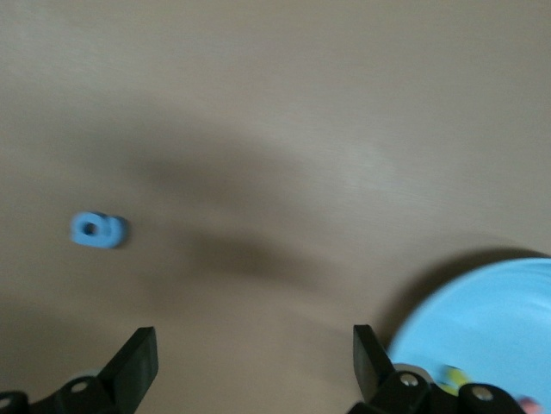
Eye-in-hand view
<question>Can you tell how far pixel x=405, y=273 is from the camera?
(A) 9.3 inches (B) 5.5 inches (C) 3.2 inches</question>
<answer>A</answer>
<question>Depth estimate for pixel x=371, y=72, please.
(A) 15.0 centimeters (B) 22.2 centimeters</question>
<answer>B</answer>
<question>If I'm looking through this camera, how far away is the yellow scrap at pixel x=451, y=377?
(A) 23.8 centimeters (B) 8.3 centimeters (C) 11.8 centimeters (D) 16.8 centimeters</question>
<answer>A</answer>
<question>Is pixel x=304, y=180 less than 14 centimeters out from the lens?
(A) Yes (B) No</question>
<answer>B</answer>
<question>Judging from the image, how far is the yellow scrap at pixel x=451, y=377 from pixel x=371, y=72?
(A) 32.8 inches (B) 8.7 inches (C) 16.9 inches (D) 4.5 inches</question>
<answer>B</answer>
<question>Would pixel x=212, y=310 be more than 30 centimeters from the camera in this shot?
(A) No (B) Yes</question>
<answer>A</answer>
